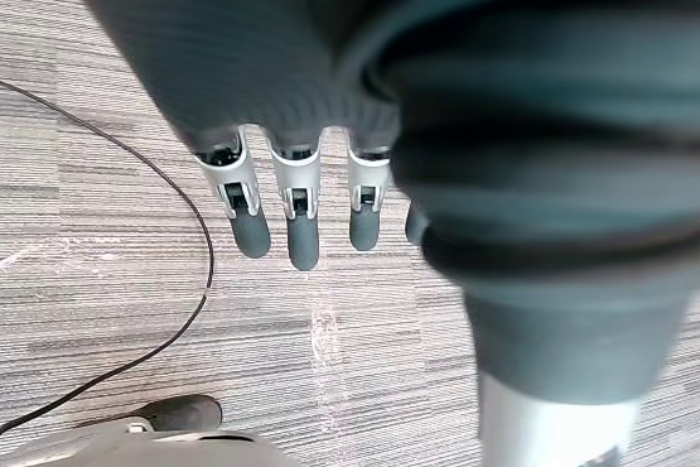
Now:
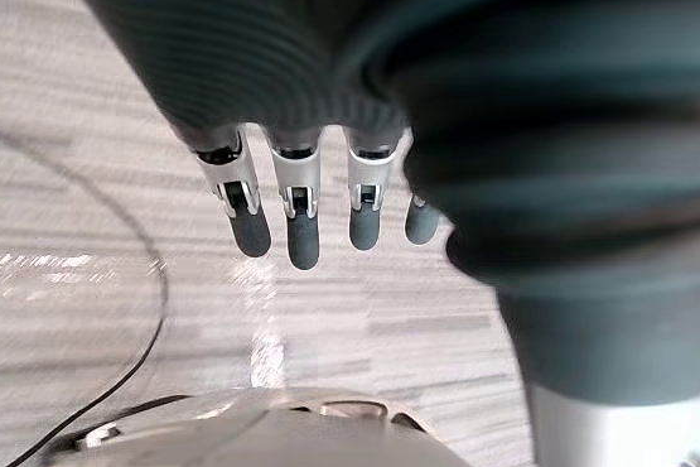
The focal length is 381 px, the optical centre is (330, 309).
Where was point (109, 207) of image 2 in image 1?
[171, 188]
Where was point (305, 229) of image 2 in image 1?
on the gripper
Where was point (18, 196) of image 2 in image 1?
[90, 180]
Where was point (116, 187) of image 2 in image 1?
[177, 169]
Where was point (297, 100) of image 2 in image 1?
on the gripper
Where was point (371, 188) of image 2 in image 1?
on the gripper
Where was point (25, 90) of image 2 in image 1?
[89, 75]
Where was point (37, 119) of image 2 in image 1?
[101, 103]
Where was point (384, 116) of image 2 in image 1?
on the gripper
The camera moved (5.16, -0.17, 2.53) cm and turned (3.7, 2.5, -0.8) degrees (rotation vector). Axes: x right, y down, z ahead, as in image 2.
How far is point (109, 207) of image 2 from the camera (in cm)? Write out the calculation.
Match in image 1: (171, 188)
Lens distortion: small
Without the rotation = (171, 188) rotated by (-3.7, -2.5, 0.8) degrees = (156, 210)
Shift in x = 156 - 109 = 47 px
Pixels from centre = 156 - 330 = -174 px
Depth = (focal length × move right - pixels from centre × move ahead) / shift = (381 × 5.16 - (-174) × 2.53) / 47 = (1965.96 - (-440.22)) / 47 = 2406.18 / 47 = 51.2 cm
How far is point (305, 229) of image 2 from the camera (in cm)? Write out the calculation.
Match in image 1: it moves with the camera, so can't triangulate
Depth ≈ 16.1 cm
